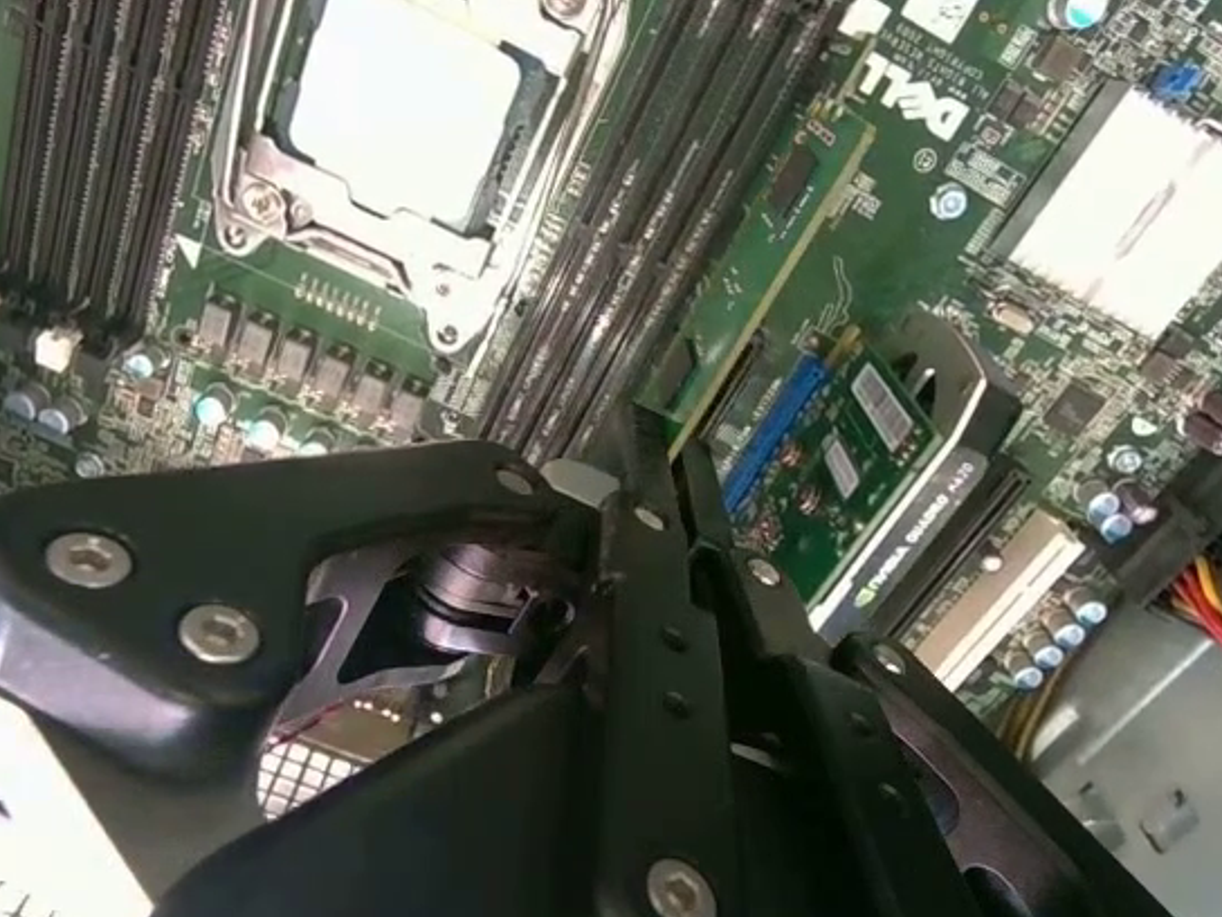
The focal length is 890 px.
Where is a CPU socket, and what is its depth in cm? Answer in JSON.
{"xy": [398, 135], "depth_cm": 19.7}
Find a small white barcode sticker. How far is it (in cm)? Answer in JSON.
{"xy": [872, 394], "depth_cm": 18.8}
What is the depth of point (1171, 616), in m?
0.24
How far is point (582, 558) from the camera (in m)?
0.12
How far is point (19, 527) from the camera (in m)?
0.07
